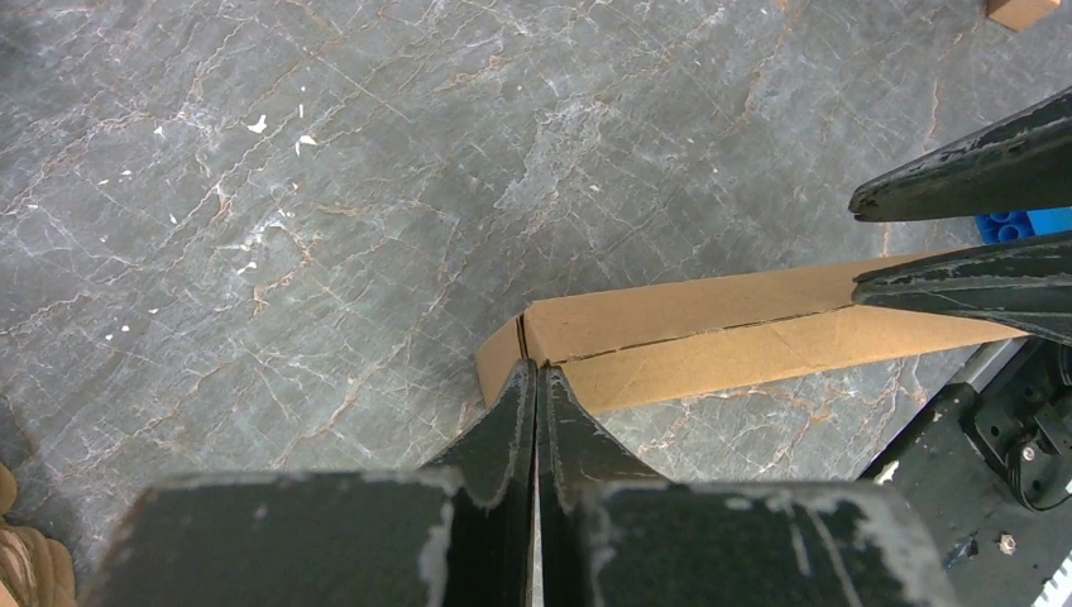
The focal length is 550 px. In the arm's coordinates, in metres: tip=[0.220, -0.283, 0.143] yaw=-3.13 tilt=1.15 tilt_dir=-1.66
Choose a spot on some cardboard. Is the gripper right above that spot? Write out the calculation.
Cardboard: pixel (675, 340)
Spot straight below the gripper: (485, 407)
Gap right in the picture ≈ 0.036 m
Gap up in the picture ≈ 0.009 m
Picture right, in the arm's axes = (cos(yaw), sin(yaw)) = (cos(-3.13), sin(-3.13)) = (-1.000, -0.012)
Picture up, in the arm's axes = (-sin(yaw), cos(yaw)) = (0.012, -1.000)
Move = gap right × picture right + gap up × picture up = 0.036 × (-1.000, -0.012) + 0.009 × (0.012, -1.000) = (-0.036, -0.009) m
New position = tip + move = (0.220, -0.283) + (-0.036, -0.009) = (0.184, -0.292) m
Length of the move = √((-0.036)² + (-0.009)²) = 0.037 m
Lined up (within 0.02 m)? 0.037 ≥ 0.02, so no
